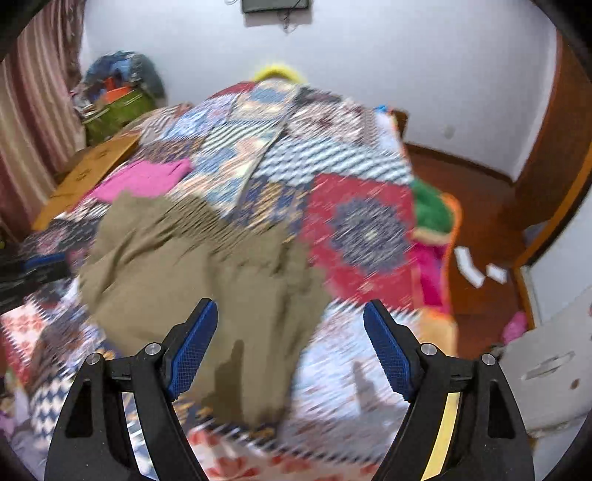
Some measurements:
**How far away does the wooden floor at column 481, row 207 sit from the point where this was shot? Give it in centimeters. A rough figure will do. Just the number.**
111

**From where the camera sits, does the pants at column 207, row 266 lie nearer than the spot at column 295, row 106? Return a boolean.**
true

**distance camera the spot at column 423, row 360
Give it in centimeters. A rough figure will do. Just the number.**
6

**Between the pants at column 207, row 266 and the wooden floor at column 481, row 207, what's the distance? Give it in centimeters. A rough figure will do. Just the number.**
165

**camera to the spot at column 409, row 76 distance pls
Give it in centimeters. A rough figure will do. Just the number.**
102

